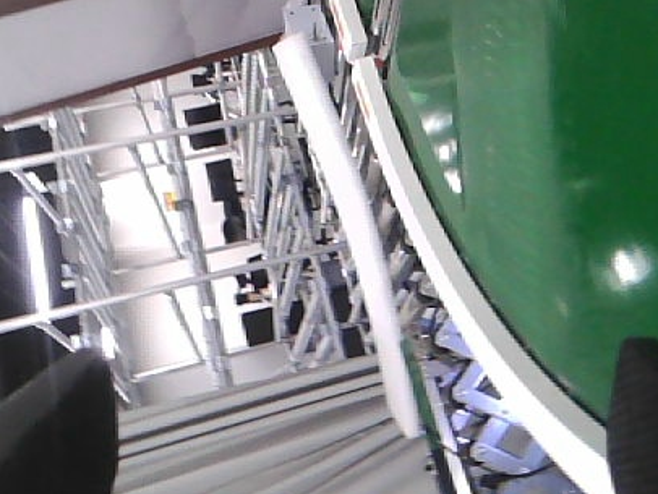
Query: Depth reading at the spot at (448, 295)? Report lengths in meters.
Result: Along the camera's viewing axis, the spot at (448, 295) is 1.12m out.
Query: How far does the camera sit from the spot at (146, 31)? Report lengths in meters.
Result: The spot at (146, 31) is at a depth of 2.06m.
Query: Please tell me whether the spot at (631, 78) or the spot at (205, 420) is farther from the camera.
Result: Of the spot at (631, 78) and the spot at (205, 420), the more remote from the camera is the spot at (205, 420).
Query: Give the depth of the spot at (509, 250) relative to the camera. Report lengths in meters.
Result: The camera sees the spot at (509, 250) at a depth of 0.95m.
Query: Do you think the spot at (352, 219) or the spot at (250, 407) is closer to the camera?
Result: Measured from the camera, the closer of the spot at (352, 219) and the spot at (250, 407) is the spot at (352, 219).
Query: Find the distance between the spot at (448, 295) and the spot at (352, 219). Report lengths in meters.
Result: Measured point to point, the spot at (448, 295) and the spot at (352, 219) are 0.78m apart.
